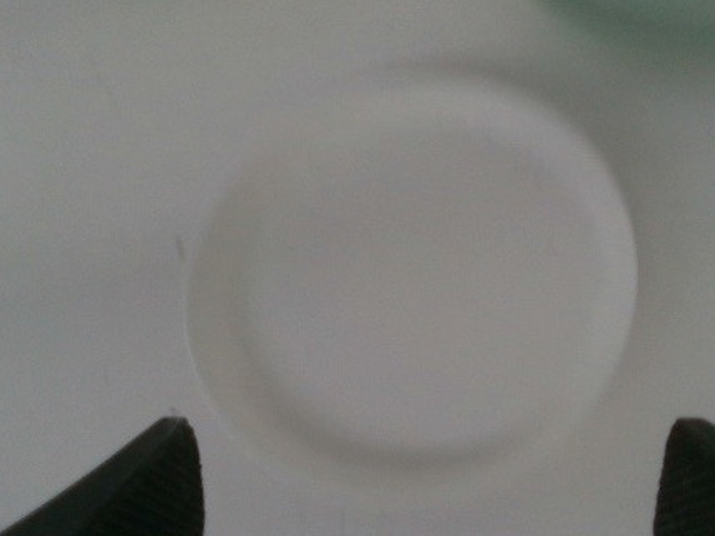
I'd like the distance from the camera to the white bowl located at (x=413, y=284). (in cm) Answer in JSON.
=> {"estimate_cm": 31.8}
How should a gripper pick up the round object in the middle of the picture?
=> It should grasp the object gently by its rim and keep it level while lifting.
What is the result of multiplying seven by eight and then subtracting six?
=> The result is fifty.
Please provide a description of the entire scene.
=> The scene is a slightly blurred, softly lit view looking down at a pale surface with a few faint marks. A round white dish with a raised rim lies near the centre and appears empty. Two dark gripper fingers enter from the lower corners, and the edge of a pale green object is visible at the upper right.
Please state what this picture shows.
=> The picture shows a round white plate or shallow dish on a pale surface, with dark gripper fingers at the lower corners and part of a green object at the top right.
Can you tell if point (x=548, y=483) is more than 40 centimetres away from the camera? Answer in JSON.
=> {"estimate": false}
